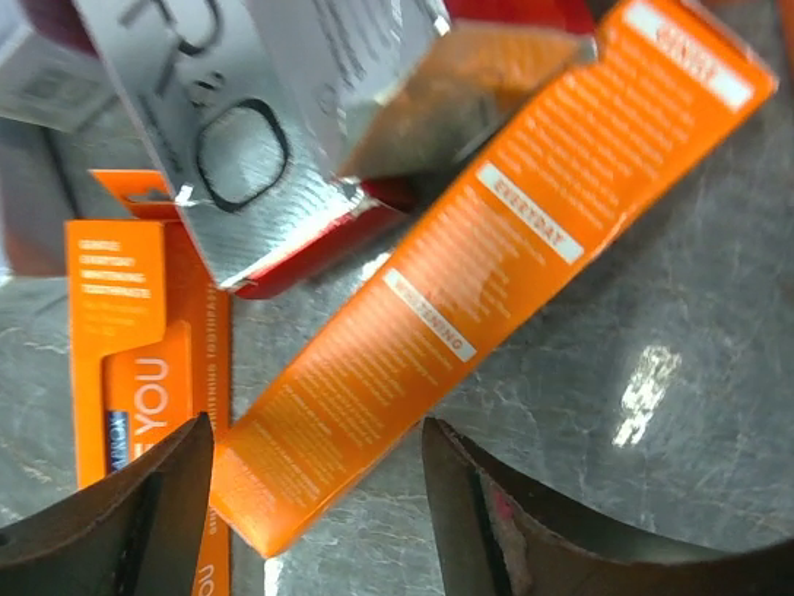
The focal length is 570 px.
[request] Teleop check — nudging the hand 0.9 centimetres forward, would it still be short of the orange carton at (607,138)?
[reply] Yes
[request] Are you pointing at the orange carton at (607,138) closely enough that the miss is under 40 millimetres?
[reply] No
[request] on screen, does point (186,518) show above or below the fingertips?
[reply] Below
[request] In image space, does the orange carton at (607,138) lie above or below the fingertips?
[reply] Above
